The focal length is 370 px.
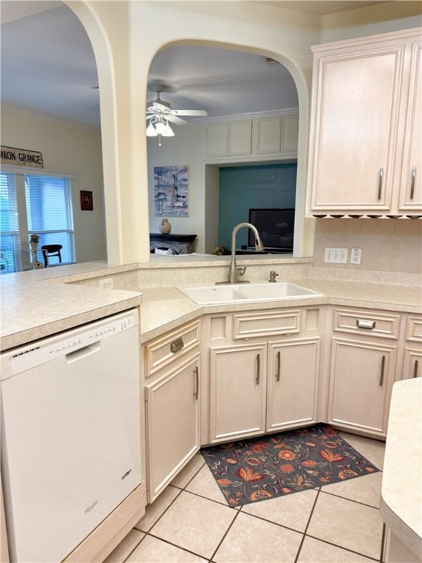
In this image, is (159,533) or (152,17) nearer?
(159,533)

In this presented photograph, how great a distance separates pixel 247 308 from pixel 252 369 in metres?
0.37

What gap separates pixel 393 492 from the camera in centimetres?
61

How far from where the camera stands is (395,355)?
2092 mm

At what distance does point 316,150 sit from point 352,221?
611 mm

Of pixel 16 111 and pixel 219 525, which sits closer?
pixel 219 525

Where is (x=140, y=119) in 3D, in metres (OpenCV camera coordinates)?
(-0.43, -0.98, 2.23)

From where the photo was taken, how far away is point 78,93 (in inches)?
181

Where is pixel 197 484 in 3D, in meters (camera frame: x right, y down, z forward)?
(-0.07, 1.05, 1.91)

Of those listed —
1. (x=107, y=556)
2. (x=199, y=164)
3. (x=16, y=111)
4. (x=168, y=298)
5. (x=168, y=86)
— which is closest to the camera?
(x=107, y=556)

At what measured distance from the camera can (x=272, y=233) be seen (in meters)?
6.19

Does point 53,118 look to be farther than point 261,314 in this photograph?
Yes

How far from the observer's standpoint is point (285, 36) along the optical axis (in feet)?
8.09

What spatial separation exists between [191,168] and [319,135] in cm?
417

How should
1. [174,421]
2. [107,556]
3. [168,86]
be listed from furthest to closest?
[168,86], [174,421], [107,556]

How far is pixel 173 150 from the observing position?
6328 mm

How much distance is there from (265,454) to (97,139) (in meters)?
6.10

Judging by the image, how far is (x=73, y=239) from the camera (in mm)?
6344

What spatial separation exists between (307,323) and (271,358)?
305 millimetres

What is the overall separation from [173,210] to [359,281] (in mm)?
4375

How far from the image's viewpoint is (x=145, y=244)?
95.0 inches

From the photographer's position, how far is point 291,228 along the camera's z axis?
6039 mm

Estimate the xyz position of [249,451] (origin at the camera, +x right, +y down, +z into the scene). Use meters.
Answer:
(0.23, 1.00, 2.18)
